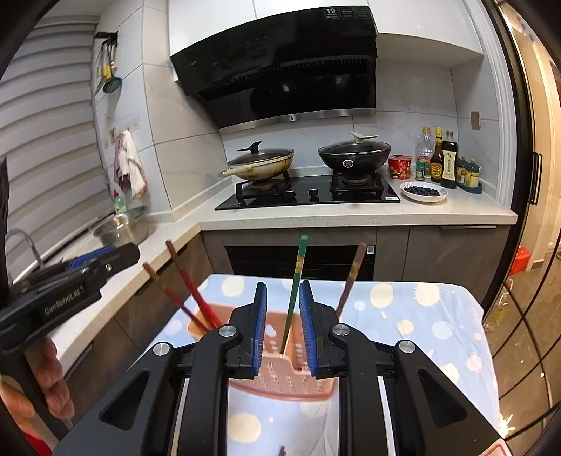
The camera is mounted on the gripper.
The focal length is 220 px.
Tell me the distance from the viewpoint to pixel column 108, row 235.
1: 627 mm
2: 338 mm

1

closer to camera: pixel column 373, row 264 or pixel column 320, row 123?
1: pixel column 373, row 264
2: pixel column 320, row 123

1

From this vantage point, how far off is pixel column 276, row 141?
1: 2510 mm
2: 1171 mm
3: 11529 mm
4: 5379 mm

2

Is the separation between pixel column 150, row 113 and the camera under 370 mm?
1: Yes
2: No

2

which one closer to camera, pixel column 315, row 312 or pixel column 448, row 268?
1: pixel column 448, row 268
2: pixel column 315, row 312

2

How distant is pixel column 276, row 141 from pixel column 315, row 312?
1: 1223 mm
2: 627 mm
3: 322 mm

1

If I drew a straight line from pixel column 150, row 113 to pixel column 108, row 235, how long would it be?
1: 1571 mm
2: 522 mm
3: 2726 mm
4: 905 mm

2

